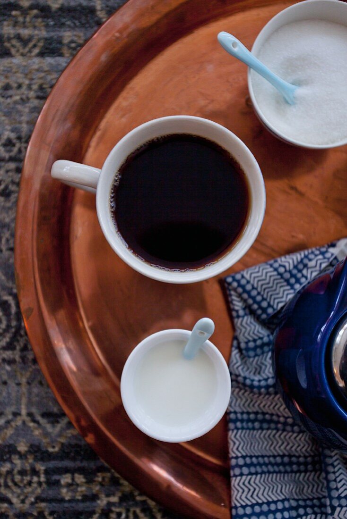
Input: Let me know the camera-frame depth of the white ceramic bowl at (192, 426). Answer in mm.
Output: It's about 417mm away.
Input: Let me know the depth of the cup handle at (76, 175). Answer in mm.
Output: It's about 383mm away.
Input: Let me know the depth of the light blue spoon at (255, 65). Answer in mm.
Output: It's about 395mm away.
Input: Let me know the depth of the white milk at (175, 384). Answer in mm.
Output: It's about 430mm away.
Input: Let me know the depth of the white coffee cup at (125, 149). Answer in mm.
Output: It's about 403mm away.
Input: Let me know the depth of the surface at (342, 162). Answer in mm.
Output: It's about 438mm away.
